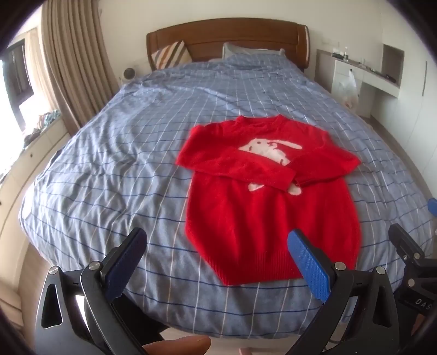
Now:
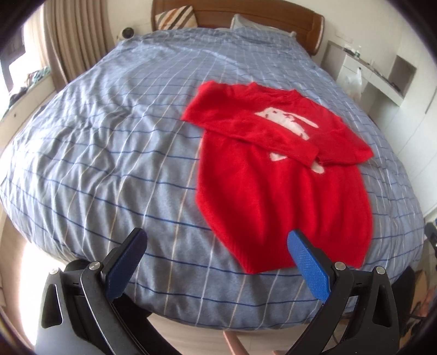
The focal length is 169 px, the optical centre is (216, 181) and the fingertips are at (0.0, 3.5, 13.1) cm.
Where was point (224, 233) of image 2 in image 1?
[205, 254]
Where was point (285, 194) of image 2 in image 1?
[260, 219]
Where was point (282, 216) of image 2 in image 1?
[256, 239]
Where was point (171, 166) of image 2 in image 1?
[168, 205]
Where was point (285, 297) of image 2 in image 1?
[271, 308]
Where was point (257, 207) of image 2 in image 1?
[233, 233]
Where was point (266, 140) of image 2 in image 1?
[246, 173]
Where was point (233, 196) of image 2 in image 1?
[214, 225]
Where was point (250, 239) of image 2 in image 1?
[227, 260]
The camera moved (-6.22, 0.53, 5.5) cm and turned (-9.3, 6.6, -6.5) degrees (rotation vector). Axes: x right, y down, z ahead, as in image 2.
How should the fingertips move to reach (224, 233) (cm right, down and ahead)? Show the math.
Same point in image 1: (205, 254)
Lens distortion: small
Without the rotation = (205, 254) rotated by (9.3, -6.6, 6.5) degrees = (180, 222)
Disparity in x = 180 - 224 = -44 px
Pixels from centre = 180 - 216 = -36 px
Depth = (focal length * move right - pixels from centre * move ahead) / disparity = (169 * (-6.22) - (-36) * 5.5) / (-44) = (-1051.18 - (-198)) / (-44) = -853.18 / (-44) = 19.4 cm
Right of the camera = (x - centre x) * depth / focal length = (224 - 216) * 19.4 / 169 = 0.9 cm
Down from the camera = (y - centre y) * depth / focal length = (233 - 181) * 19.4 / 169 = 6.0 cm
Offset = (right, down, depth) - fingertips = (0.9, 6.0, 19.4) - (0.0, 3.5, 13.1) = (0.9, 2.5, 6.3) cm
Between the fingers? no
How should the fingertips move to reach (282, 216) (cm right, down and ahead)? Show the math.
Same point in image 1: (256, 239)
Lens distortion: small
Without the rotation = (256, 239) rotated by (9.3, -6.6, 6.5) degrees = (230, 212)
Disparity in x = 230 - 282 = -52 px
Pixels from centre = 230 - 216 = 14 px
Depth = (focal length * move right - pixels from centre * move ahead) / disparity = (169 * (-6.22) - 14 * 5.5) / (-52) = (-1051.18 - 77) / (-52) = -1128.18 / (-52) = 21.7 cm
Right of the camera: about 9.0 cm
Down from the camera: about 4.8 cm
Offset = (right, down, depth) - fingertips = (9.0, 4.8, 21.7) - (0.0, 3.5, 13.1) = (9.0, 1.3, 8.6) cm
Between the fingers? no
